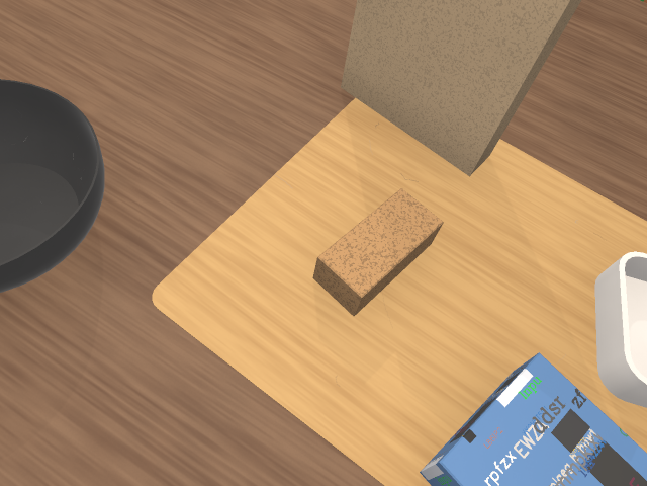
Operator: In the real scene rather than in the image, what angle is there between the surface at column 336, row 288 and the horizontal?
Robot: 90°
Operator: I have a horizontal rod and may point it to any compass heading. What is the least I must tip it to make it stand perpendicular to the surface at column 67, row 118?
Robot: 10°
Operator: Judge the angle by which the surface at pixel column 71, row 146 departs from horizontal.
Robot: 57°
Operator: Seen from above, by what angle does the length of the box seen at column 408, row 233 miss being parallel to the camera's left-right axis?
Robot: 46°
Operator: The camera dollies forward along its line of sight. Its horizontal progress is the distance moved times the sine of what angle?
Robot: 33°
